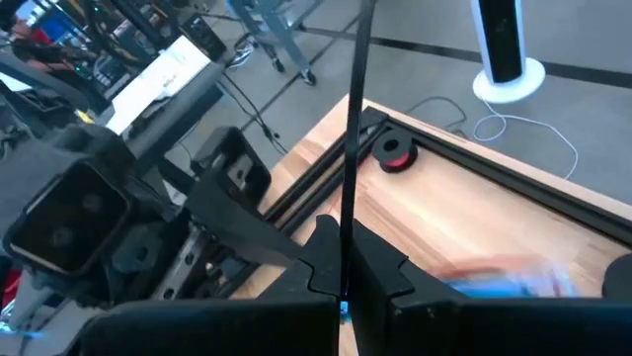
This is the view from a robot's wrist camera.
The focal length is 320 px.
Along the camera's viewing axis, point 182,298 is 6.8 in out.
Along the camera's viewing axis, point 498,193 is 16.6 in out.
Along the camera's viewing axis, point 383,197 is 20.4 in out.
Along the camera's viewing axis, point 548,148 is 49.2 in out.
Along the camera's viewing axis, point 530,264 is 14.0 in out.
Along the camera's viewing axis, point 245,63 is 135.7 in out.
